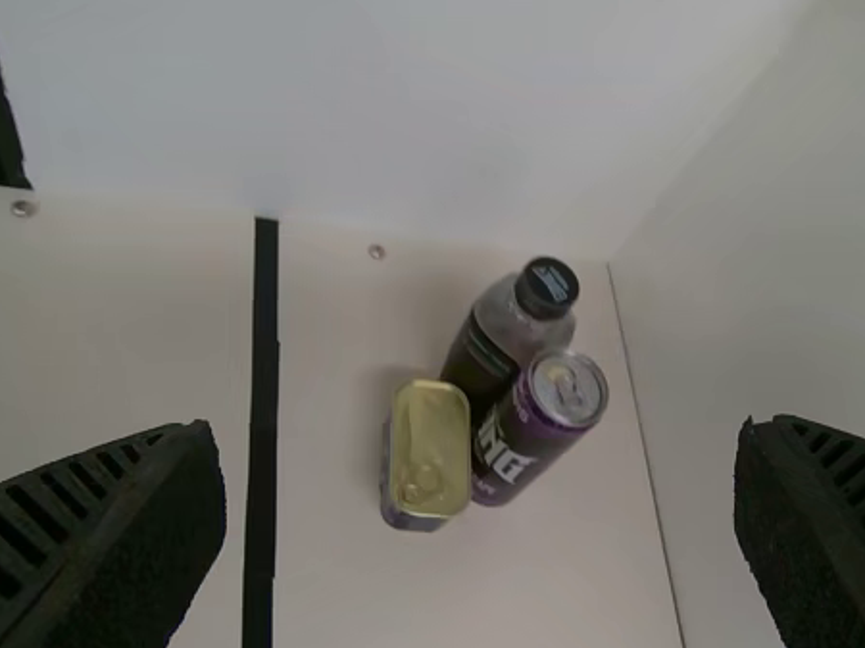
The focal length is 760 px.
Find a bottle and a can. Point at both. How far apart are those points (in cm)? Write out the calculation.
Bottle: at (521, 316), depth ≈ 48.7 cm
Can: at (556, 400), depth ≈ 45.8 cm
Gap in the image plane ≈ 5.8 cm
Depth gap = 48.7 - 45.8 = 2.9 cm
Distance = sqrt(gap in the image plane^2 + depth gap^2) = sqrt(5.8^2 + 2.9^2) = 6.5 cm
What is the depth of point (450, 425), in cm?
53.7
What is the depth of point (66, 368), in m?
0.502
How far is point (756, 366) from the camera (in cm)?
54.1
